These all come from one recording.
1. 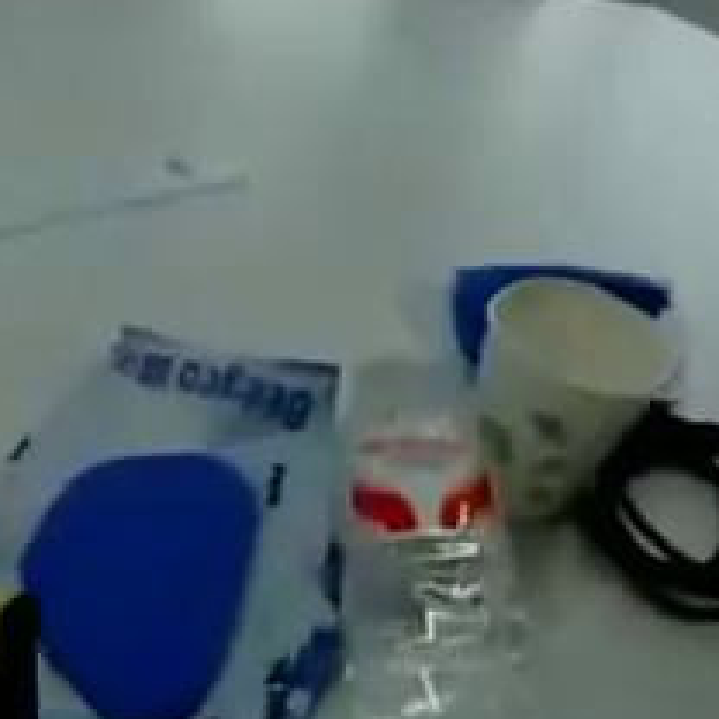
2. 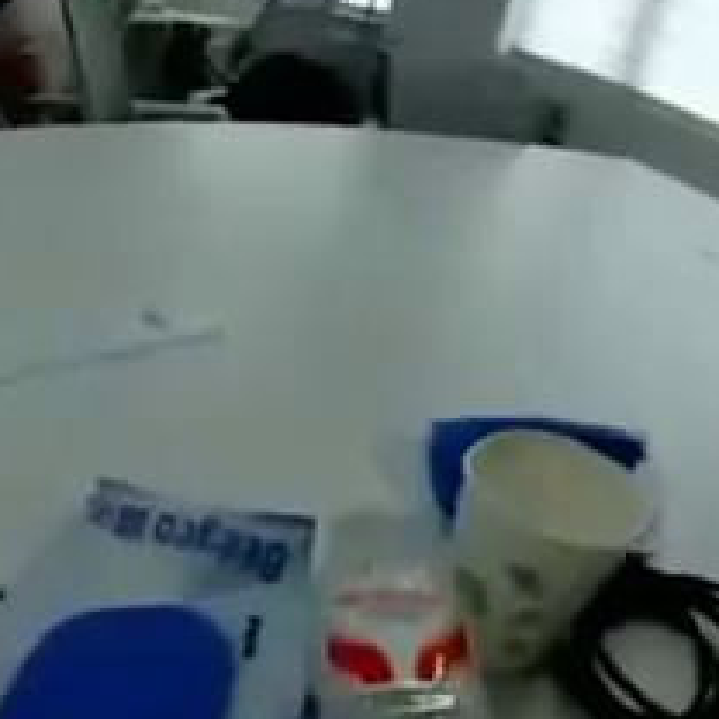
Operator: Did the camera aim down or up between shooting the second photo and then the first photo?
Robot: Down
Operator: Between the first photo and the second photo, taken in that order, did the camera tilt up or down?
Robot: Up
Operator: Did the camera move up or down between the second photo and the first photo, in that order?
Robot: Down
